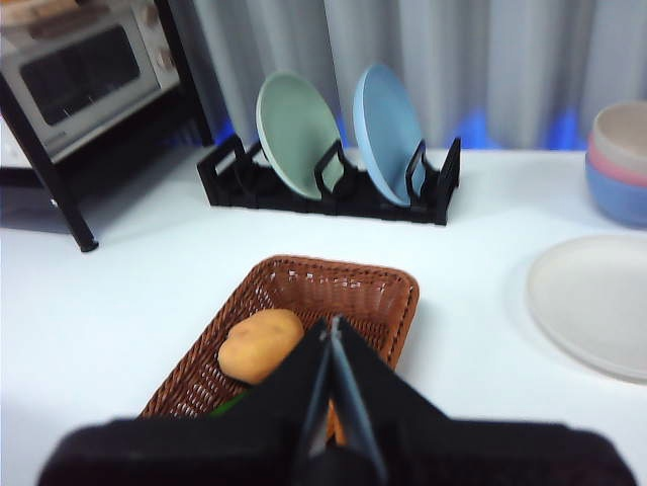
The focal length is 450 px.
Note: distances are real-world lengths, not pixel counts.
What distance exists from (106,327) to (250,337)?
9.96 inches

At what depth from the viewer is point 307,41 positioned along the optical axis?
2.614 feet

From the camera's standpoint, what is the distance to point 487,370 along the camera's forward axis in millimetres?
441

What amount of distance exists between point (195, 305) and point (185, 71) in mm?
501

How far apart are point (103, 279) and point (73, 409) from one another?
214 mm

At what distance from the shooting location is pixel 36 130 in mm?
619

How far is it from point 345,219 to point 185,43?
476 millimetres

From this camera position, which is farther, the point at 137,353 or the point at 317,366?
the point at 137,353

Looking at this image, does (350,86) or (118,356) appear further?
(350,86)

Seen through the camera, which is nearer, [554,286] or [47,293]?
[554,286]

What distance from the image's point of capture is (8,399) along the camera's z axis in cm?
49.7

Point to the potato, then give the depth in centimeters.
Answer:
(260,343), 41.3 centimeters

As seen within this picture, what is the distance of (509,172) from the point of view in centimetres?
71.5

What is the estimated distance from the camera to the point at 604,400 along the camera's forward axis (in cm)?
39.8

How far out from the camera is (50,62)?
62.3 cm

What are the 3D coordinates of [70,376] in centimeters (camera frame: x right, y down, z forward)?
(-29.2, 15.0, 51.2)

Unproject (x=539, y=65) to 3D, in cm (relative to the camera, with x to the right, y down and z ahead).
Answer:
(30.4, -25.8, 67.2)

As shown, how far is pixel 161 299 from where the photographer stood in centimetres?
59.4
